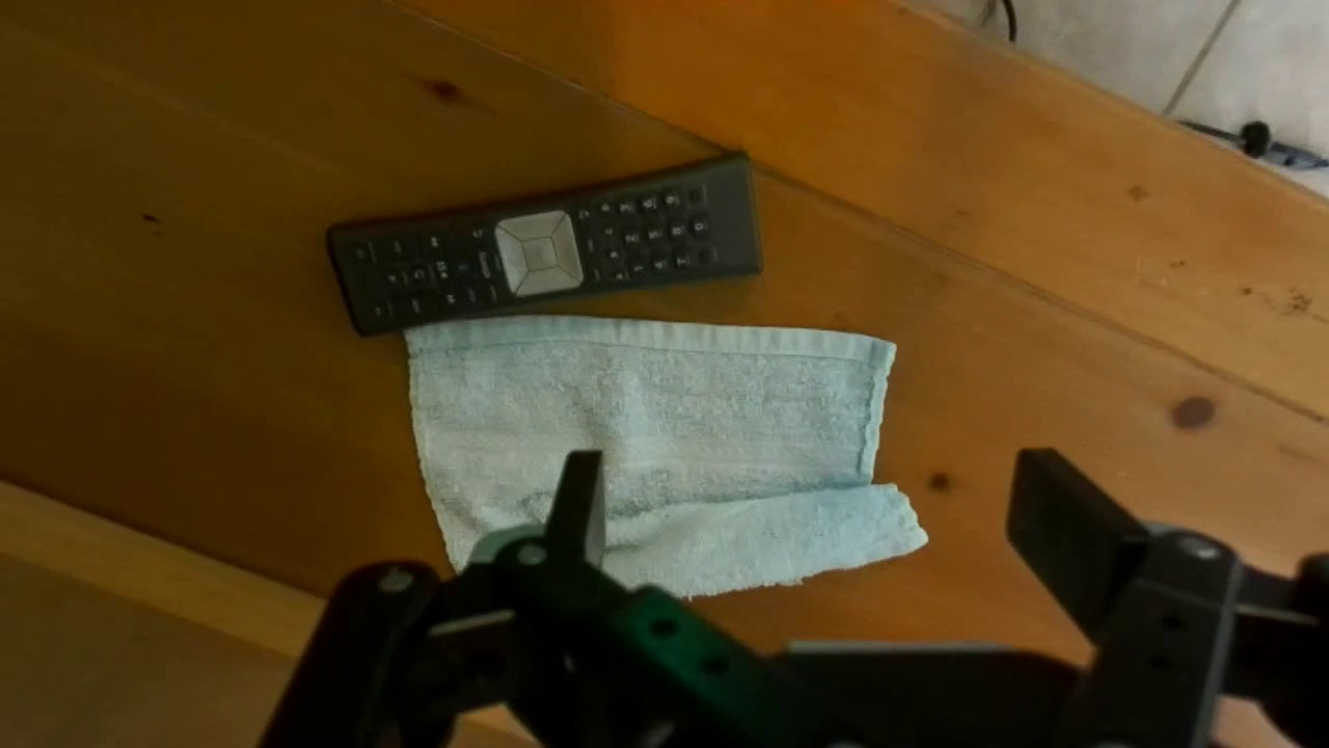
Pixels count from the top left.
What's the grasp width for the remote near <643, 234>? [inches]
~1.8 in

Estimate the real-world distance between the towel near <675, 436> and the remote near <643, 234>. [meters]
~0.109 m

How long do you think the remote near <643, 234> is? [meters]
~0.188 m

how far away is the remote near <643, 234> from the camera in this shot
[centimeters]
~32.5 cm

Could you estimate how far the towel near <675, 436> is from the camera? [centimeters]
~38.3 cm

